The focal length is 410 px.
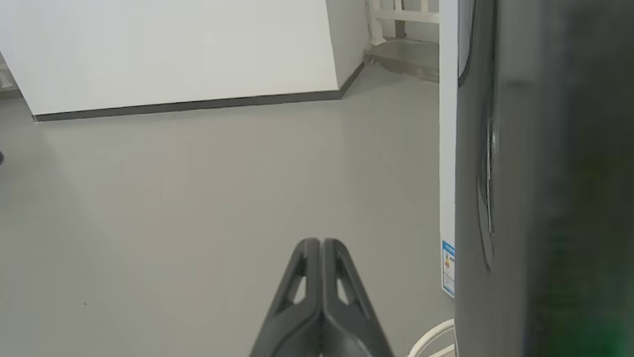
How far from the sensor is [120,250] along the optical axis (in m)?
0.917

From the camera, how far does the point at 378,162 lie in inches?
45.29

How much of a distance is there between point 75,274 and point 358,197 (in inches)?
25.88

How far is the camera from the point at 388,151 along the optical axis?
1198mm

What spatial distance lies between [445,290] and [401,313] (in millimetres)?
86

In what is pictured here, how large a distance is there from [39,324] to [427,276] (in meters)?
0.725

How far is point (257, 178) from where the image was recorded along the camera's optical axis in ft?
3.804

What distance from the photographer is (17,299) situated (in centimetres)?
81.5

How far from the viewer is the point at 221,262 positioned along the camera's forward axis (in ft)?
2.741

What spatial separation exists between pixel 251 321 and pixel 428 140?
0.788 meters

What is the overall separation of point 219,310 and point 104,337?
0.202 m

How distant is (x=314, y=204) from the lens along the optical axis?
99.9cm

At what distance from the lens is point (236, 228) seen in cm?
94.6

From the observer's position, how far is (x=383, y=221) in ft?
2.953

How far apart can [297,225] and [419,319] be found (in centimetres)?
36.4

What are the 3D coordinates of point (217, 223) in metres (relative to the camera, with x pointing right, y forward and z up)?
(-0.240, 0.976, -0.109)

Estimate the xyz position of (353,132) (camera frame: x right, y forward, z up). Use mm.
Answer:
(122, 1354, 151)

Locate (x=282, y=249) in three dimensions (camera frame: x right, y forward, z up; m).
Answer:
(-0.072, 0.859, -0.150)
